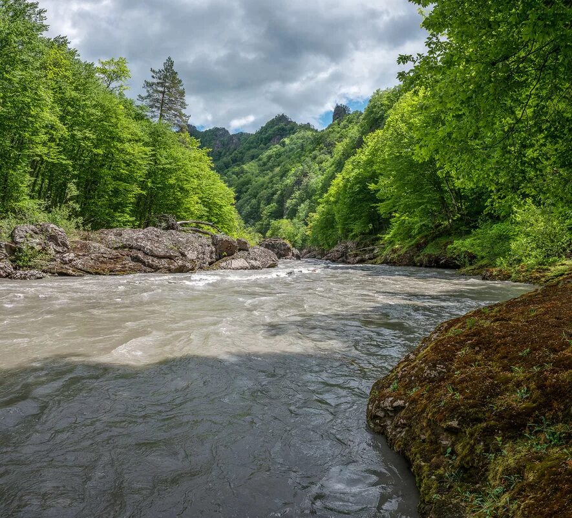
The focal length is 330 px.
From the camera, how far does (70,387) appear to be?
3.94 meters

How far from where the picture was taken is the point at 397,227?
2709cm

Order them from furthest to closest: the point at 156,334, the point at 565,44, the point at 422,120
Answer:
1. the point at 422,120
2. the point at 156,334
3. the point at 565,44

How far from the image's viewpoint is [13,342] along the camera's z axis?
544 cm

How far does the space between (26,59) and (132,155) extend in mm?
8250

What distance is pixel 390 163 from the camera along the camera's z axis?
25.2 m

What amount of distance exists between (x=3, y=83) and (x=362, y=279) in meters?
19.4

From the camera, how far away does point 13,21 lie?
52.7 ft

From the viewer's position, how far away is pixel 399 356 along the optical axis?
17.1ft

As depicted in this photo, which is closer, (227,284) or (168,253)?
(227,284)

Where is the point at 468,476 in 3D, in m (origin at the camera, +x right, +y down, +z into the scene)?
(1.16, 1.39, 2.11)

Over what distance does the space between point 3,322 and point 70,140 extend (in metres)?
18.3

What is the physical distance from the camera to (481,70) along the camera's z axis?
529 centimetres

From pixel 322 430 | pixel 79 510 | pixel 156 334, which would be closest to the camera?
pixel 79 510

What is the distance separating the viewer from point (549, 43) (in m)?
4.88

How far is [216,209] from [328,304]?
2760 centimetres

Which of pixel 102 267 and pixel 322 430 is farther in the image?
pixel 102 267

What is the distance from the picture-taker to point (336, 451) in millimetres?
2914

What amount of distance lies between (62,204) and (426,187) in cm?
2485

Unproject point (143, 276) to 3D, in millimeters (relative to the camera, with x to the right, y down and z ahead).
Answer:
(-6624, 809, 15305)

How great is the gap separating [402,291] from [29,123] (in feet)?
62.4

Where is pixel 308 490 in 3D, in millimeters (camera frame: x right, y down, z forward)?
(167, 1704, 2430)

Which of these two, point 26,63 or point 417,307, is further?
point 26,63
